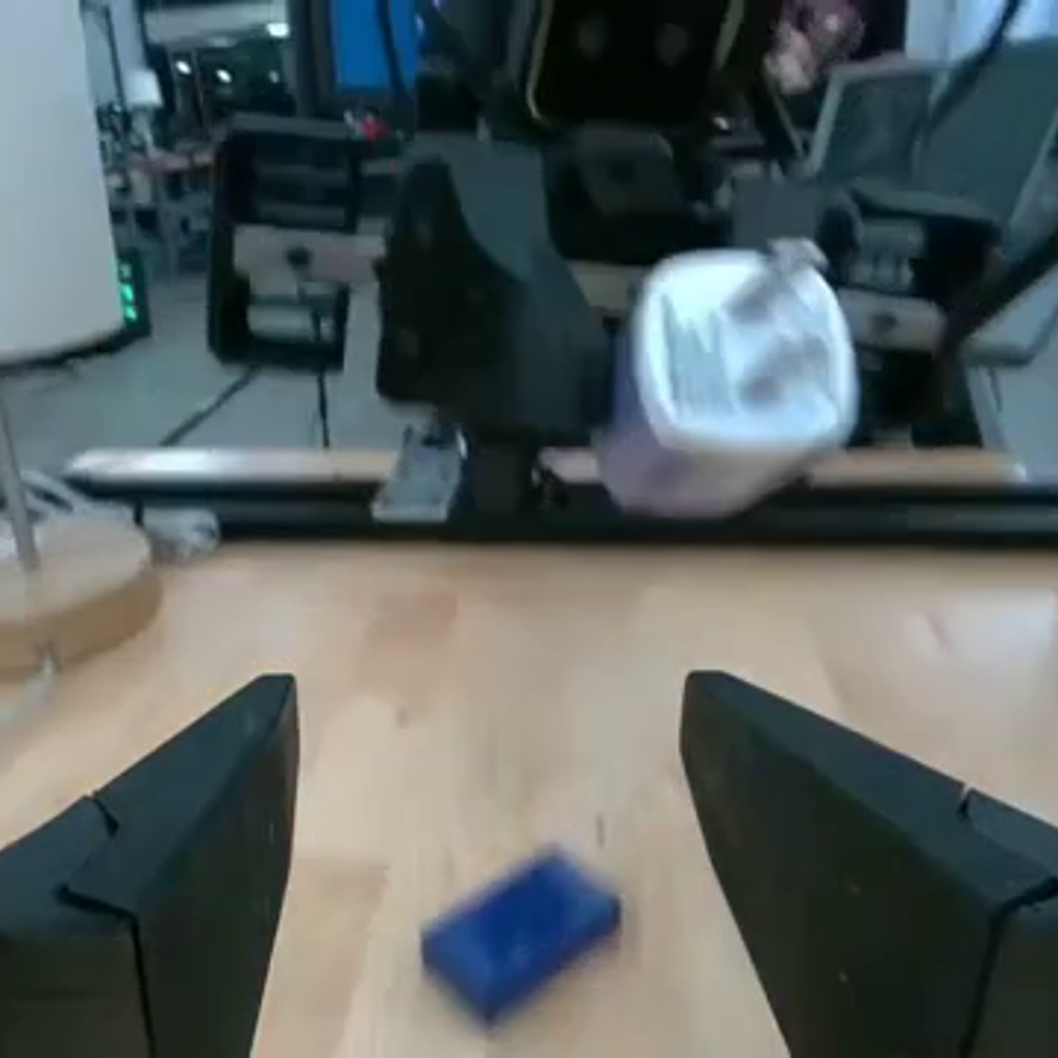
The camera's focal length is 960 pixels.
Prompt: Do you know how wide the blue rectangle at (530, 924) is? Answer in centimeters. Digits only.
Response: 3.4

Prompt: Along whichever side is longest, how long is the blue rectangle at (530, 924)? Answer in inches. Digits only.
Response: 2.3

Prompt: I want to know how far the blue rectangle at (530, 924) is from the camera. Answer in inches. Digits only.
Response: 12.2

